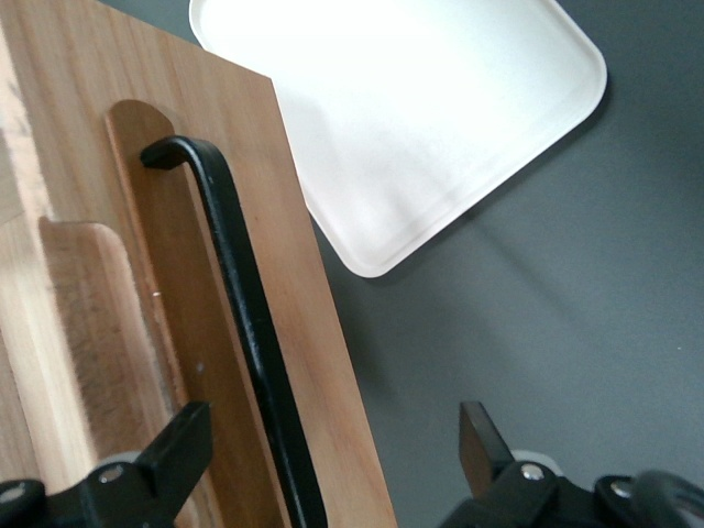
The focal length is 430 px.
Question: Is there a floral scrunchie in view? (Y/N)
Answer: N

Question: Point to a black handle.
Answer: column 242, row 319

